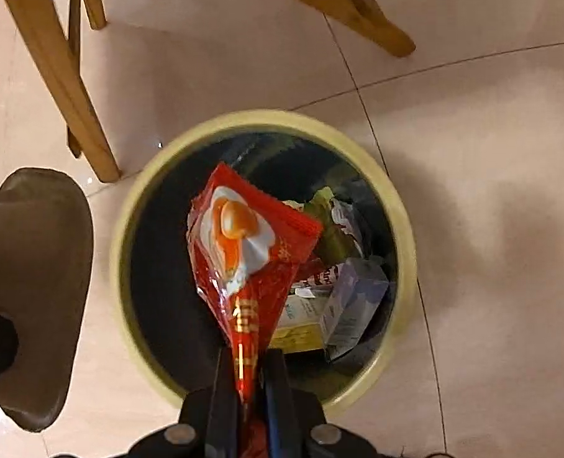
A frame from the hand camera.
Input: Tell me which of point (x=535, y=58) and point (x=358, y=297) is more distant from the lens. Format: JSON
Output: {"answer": "point (x=535, y=58)"}
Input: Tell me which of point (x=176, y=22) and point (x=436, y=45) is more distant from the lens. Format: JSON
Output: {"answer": "point (x=176, y=22)"}
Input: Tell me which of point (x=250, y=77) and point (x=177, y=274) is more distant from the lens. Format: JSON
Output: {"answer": "point (x=250, y=77)"}
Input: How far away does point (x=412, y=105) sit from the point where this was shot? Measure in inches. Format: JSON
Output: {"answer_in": 18.7}
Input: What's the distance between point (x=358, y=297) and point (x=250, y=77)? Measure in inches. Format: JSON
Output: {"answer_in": 14.8}
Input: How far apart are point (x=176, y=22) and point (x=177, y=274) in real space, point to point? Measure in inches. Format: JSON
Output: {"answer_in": 19.6}
